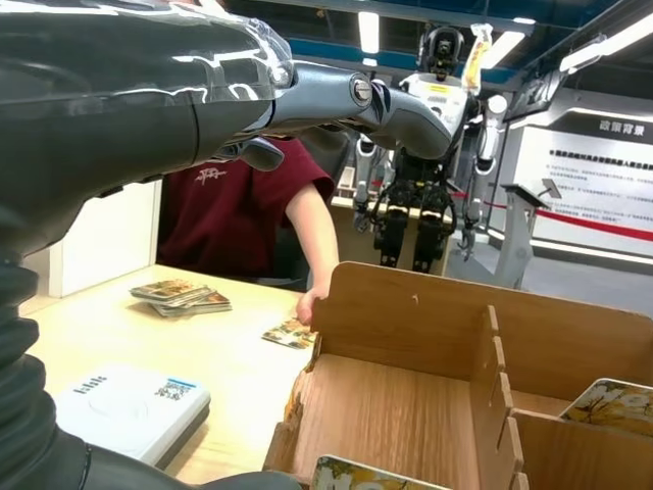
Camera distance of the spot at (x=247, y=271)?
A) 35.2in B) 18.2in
A
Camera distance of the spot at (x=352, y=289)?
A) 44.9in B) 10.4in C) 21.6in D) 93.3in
B
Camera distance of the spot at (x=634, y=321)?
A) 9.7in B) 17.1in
A
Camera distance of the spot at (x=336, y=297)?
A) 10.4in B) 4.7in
A
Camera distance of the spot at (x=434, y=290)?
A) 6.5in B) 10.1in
B
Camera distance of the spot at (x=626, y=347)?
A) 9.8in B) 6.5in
A
